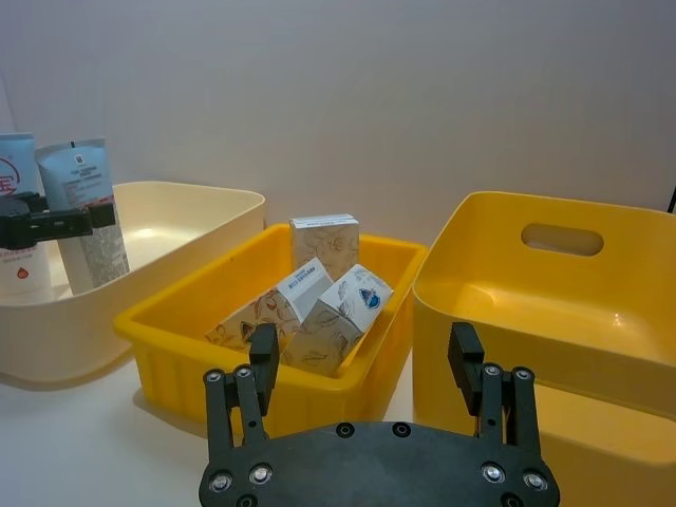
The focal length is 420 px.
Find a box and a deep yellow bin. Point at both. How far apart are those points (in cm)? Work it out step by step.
Box: pixel (327, 238), depth ≈ 38.3 cm
Deep yellow bin: pixel (564, 284), depth ≈ 45.1 cm
Gap in the image plane ≈ 26.1 cm
Depth gap = 45.1 - 38.3 = 6.8 cm
Straight-line distance = sqrt(gap in the image plane^2 + depth gap^2) = sqrt(26.1^2 + 6.8^2) = 27.0 cm
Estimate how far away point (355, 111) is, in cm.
48.3
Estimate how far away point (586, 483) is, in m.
0.212
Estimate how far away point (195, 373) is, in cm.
26.5
